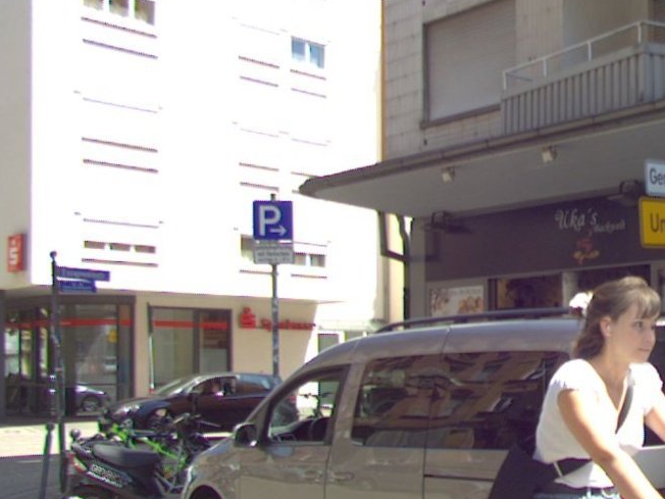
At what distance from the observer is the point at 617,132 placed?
938cm

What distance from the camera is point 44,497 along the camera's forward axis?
13.4 m

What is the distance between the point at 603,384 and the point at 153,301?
1038 inches

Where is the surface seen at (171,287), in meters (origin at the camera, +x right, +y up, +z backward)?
(-3.74, -0.96, -26.59)

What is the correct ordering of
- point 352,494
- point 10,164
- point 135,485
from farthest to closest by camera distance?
point 10,164, point 135,485, point 352,494

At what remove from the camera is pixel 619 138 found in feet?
31.1

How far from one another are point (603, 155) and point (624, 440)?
7361 mm

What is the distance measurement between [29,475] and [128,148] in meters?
11.6

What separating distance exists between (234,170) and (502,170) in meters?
17.3

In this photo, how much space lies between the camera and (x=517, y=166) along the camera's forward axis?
10977mm

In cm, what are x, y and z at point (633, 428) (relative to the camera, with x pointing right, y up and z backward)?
(97, -56, -316)

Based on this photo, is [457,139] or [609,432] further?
[457,139]

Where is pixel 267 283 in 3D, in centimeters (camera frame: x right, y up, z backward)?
(-158, -90, -2818)

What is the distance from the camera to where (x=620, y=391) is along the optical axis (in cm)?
311

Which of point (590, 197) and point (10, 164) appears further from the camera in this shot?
point (10, 164)

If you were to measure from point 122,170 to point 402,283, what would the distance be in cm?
1070

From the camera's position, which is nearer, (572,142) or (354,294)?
(572,142)

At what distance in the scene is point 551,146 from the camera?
1006 cm

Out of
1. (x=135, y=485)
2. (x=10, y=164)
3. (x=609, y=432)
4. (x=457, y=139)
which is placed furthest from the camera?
(x=10, y=164)

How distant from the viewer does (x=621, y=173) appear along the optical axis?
1090cm

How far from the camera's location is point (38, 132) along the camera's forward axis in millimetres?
25302

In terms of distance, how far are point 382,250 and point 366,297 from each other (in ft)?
14.1

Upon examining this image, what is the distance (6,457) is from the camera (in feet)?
63.4
